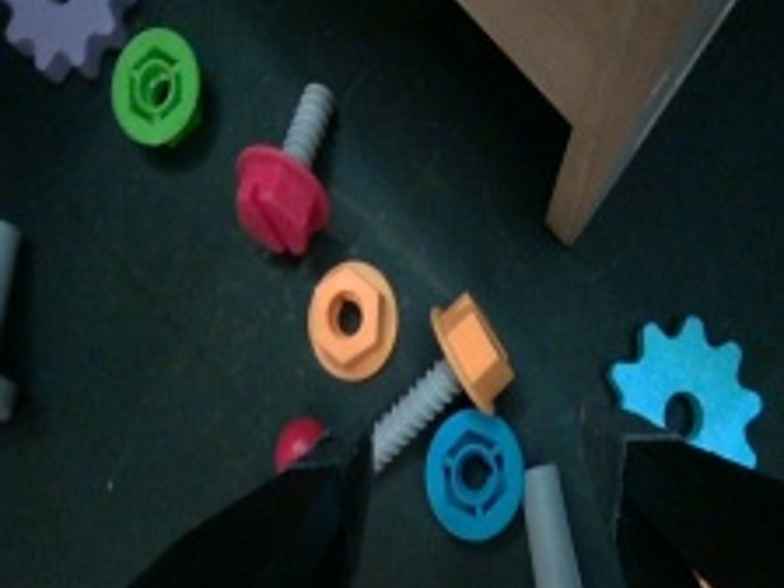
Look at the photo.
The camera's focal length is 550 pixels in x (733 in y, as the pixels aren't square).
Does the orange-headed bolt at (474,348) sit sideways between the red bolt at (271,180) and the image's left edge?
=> no
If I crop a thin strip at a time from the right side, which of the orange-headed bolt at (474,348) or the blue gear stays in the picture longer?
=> the orange-headed bolt
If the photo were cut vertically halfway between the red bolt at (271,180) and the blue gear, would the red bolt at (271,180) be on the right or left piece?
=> left
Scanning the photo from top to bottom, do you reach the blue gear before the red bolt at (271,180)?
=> no
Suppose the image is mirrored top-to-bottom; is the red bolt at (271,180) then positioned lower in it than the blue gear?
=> yes
